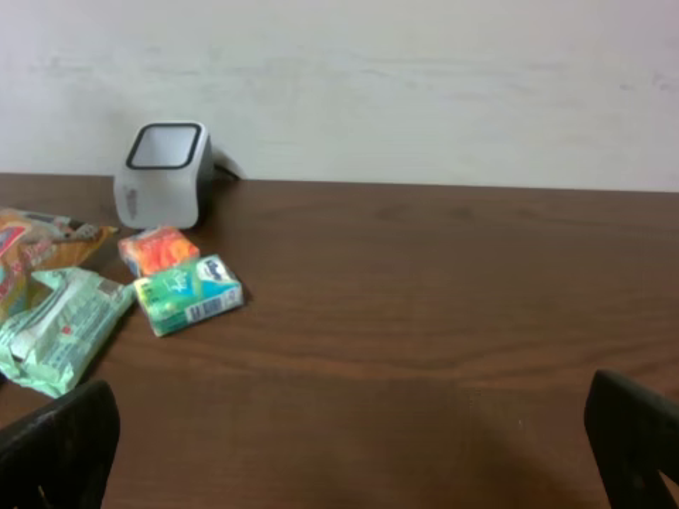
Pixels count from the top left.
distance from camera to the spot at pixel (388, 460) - 26.4 cm
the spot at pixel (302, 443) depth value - 27.5 cm
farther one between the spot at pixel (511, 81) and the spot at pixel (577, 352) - The spot at pixel (511, 81)
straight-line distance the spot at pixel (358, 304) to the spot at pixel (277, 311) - 6.7 cm
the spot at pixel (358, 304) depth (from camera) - 38.8 cm
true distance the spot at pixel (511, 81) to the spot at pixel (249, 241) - 35.1 cm
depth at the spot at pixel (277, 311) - 38.0 cm
